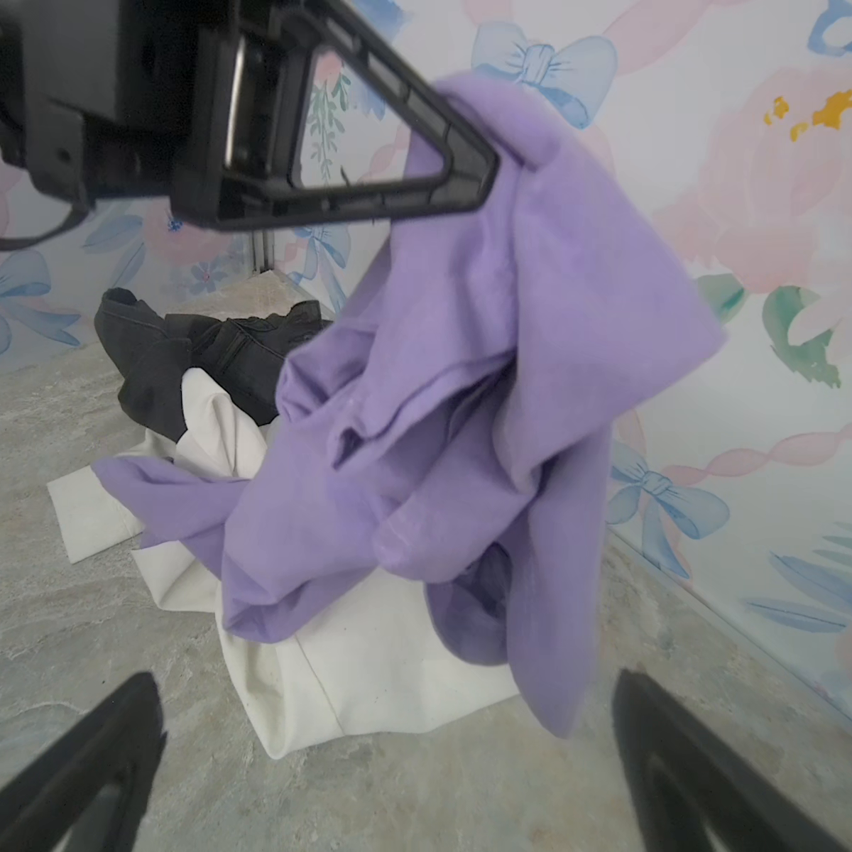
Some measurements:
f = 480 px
In the frame, are the gripper jaws left or right of the cream-white cloth at x=299, y=694?
Options: right | left
Answer: right
In this wrist-camera shot, is the dark garment at x=153, y=344 to the right or the left of the lavender cloth at x=527, y=314?
Options: right | left
Answer: left
Thinking about the lavender cloth at x=527, y=314, would the cream-white cloth at x=299, y=694 need to go farther away from the camera or closer to the camera to end up in the same spot?
Options: closer | farther
Answer: closer
which vertical way in the frame should the gripper move to stay clear of the lavender cloth at x=527, y=314?
Options: down | up
Answer: down
